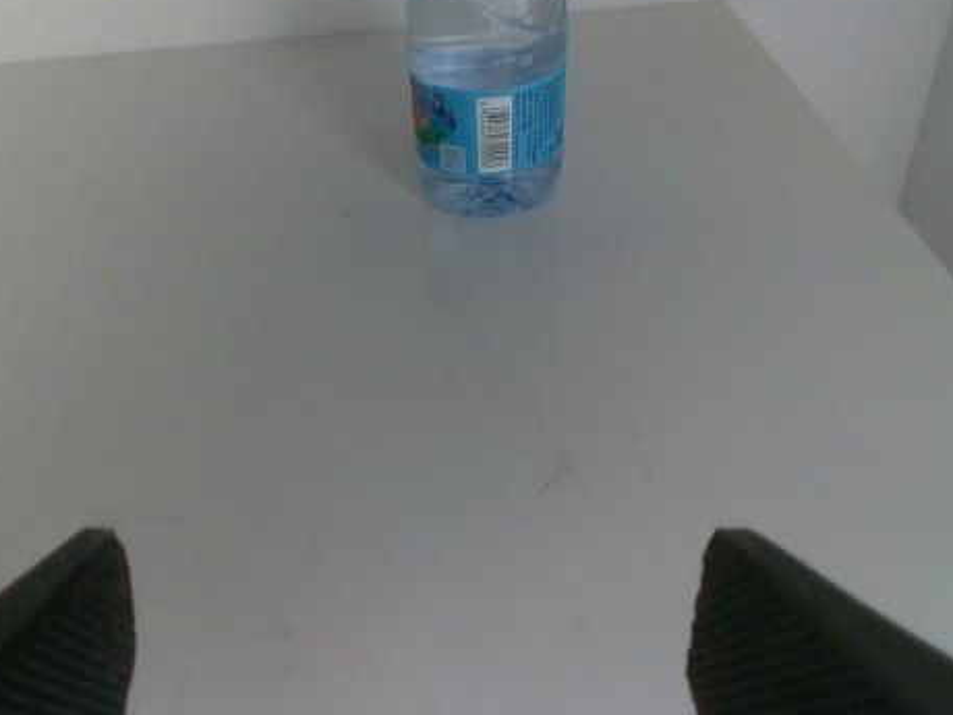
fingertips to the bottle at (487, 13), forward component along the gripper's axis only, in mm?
281 millimetres
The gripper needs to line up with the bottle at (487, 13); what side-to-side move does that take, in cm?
right by 3.9 centimetres
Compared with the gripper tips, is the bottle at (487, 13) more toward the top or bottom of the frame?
top
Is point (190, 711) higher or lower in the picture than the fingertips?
lower
